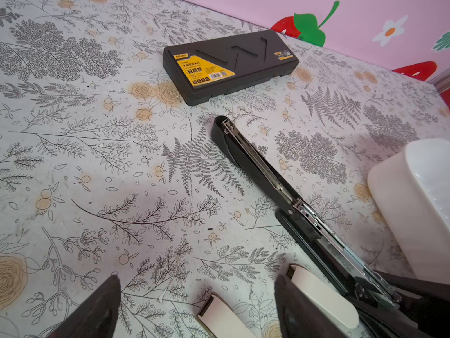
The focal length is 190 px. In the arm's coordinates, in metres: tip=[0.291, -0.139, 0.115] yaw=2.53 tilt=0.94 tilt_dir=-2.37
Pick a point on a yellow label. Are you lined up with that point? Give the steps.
Yellow label: pixel (201, 72)
Going straight down, the gripper lands at: (170, 281)
Error right in the picture: about 0.027 m
Error up in the picture: about 0.254 m
Picture right, in the arm's axes = (cos(yaw), sin(yaw)) = (cos(2.53), sin(2.53)) = (-0.819, 0.574)
Picture up, in the arm's axes = (-sin(yaw), cos(yaw)) = (-0.574, -0.819)
Move = error right * picture right + error up * picture up = 0.027 * (-0.819, 0.574) + 0.254 * (-0.574, -0.819) = (-0.168, -0.193) m
New position = tip + move = (0.291, -0.139) + (-0.168, -0.193) = (0.123, -0.332) m
Distance to move = sqrt((-0.168)^2 + (-0.193)^2) = 0.256 m
Lined up (within 0.02 m)? 0.256 >= 0.02, so no
